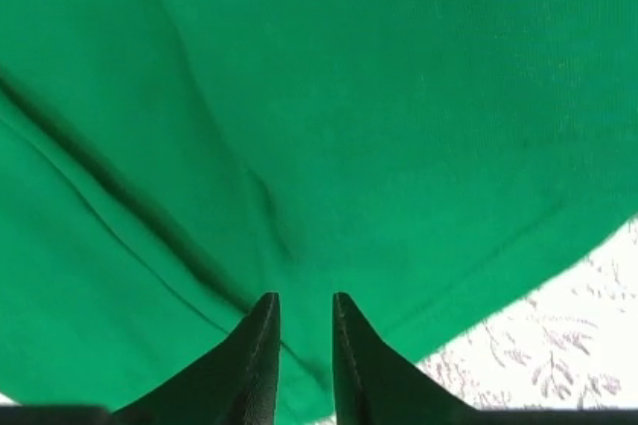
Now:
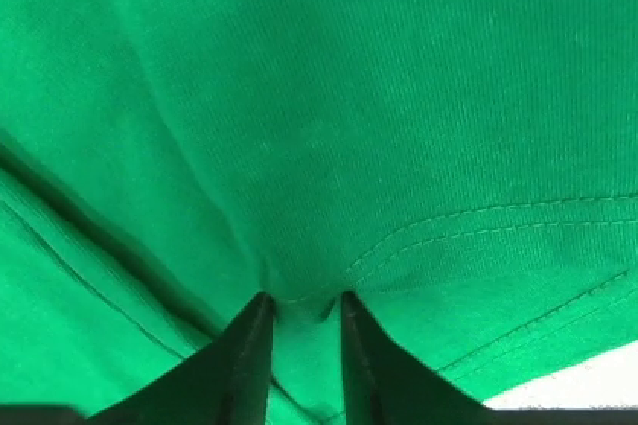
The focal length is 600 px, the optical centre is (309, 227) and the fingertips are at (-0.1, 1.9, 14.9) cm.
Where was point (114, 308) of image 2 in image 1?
[143, 264]
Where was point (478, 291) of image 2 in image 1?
[442, 236]
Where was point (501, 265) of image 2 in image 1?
[458, 210]
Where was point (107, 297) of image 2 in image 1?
[137, 254]
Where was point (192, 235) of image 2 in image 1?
[210, 200]
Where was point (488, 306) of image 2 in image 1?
[450, 250]
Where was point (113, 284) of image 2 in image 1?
[142, 243]
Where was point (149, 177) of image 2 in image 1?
[174, 144]
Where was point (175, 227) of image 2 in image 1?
[195, 192]
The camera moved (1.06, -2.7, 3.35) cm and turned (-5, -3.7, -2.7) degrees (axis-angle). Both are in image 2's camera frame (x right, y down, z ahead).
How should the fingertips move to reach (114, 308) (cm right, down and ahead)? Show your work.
In image 1: (143, 264)
Lens distortion: small
Without the rotation = (143, 264) rotated by (5, 3.7, 2.7) degrees = (184, 205)
Parallax in y = 205 - 308 = -103 px
Pixels from centre = 205 - 227 = -22 px
Depth = (focal length * move down - pixels from centre * move ahead) / parallax = (600 * (-2.7) - (-22) * 3.35) / (-103) = (-1620 - (-73.7)) / (-103) = -1546.3 / (-103) = 15.0 cm
Right of the camera = (x - centre x) * depth / focal length = (114 - 309) * 15.0 / 600 = -4.9 cm
Down from the camera = (y - centre y) * depth / focal length = (308 - 227) * 15.0 / 600 = 2.0 cm
Offset = (right, down, depth) - fingertips = (-4.9, 2.0, 15.0) - (-0.1, 1.9, 14.9) = (-4.8, 0.1, 0.1) cm
Would the fingertips close on that exact spot? maybe
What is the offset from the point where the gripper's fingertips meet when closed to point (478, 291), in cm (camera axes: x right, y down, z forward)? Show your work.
In image 1: (442, 236)
Lens distortion: small
Without the rotation = (442, 236) rotated by (5, 3.7, 2.7) degrees = (484, 191)
Parallax in y = 191 - 291 = -100 px
Pixels from centre = 191 - 227 = -36 px
Depth = (focal length * move down - pixels from centre * move ahead) / parallax = (600 * (-2.7) - (-36) * 3.35) / (-100) = (-1620 - (-120.6)) / (-100) = -1499.4 / (-100) = 15.0 cm
Right of the camera = (x - centre x) * depth / focal length = (478 - 309) * 15.0 / 600 = 4.2 cm
Down from the camera = (y - centre y) * depth / focal length = (291 - 227) * 15.0 / 600 = 1.6 cm
Offset = (right, down, depth) - fingertips = (4.2, 1.6, 15.0) - (-0.1, 1.9, 14.9) = (4.3, -0.3, 0.1) cm
Would the fingertips close on that exact spot? maybe
